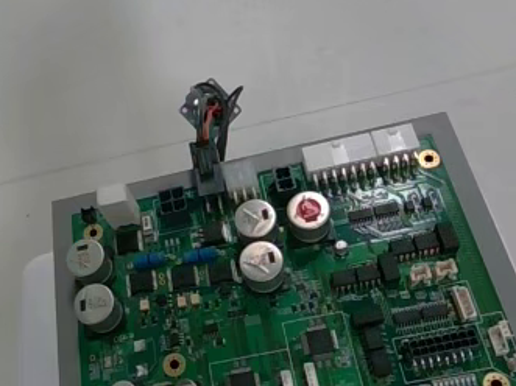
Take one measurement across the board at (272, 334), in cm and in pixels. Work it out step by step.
Physical size ≈ 17.3 cm
Edges: (82, 367), (497, 297)
Apparent size = √((497 − 82)² + (367 − 297)²) = 421 px
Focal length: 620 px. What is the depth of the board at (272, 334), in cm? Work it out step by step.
Depth = focal length × physical size ÷ apparent size = 620 × 17.3 ÷ 421 = 25.5 cm
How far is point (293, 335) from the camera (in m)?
0.252
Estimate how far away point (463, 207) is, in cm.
26.0
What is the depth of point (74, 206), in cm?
30.2
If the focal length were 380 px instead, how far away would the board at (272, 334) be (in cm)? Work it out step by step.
Depth = focal length × physical size ÷ apparent size = 380 × 17.3 ÷ 421 = 15.6 cm
